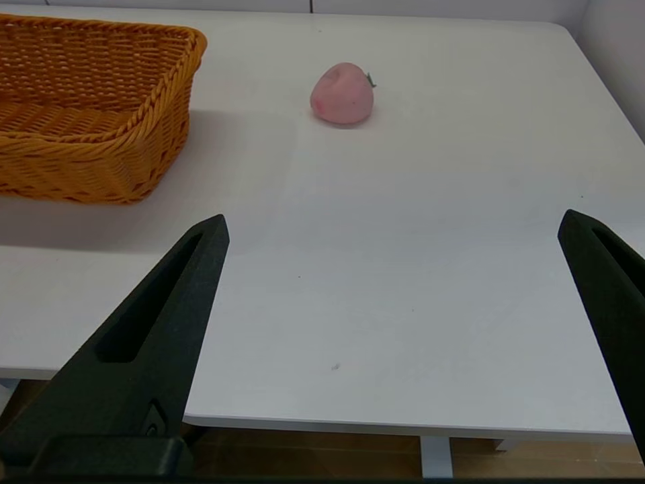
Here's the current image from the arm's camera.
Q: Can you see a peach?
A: Yes.
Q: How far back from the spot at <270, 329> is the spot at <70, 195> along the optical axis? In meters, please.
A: Around 0.059 meters.
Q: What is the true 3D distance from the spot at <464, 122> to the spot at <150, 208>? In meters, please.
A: Around 0.307 meters.
